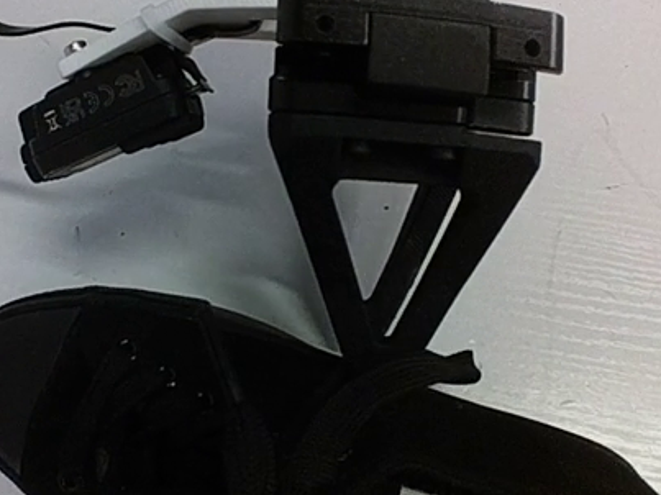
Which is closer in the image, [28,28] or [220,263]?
[220,263]

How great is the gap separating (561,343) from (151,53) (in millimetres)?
172

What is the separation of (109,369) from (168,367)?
0.064 feet

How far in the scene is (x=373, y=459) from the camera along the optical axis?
0.456 ft

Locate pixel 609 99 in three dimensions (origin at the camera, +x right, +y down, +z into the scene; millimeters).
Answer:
(134, -69, 238)

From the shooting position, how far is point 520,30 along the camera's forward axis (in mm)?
110

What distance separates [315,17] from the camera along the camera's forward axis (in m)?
0.107

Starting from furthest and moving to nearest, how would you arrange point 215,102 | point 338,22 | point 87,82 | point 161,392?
1. point 215,102
2. point 161,392
3. point 87,82
4. point 338,22

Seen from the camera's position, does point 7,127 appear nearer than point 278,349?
No

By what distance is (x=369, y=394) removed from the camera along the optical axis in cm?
14.5

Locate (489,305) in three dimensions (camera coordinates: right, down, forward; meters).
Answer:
(0.061, 0.022, 0.207)

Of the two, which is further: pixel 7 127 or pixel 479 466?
pixel 7 127

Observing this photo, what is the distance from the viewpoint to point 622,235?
8.33 inches

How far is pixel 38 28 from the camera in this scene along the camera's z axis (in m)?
0.301

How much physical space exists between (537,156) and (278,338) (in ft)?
0.331

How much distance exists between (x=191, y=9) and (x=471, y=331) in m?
0.146

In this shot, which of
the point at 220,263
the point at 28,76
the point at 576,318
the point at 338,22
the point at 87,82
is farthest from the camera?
the point at 28,76

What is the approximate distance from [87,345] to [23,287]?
3.34 inches

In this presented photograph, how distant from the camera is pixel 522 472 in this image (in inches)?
5.36

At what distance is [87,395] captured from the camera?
0.526 feet

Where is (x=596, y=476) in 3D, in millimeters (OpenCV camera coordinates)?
(75, 62, 135)

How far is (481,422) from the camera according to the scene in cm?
15.0

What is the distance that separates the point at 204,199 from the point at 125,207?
38mm
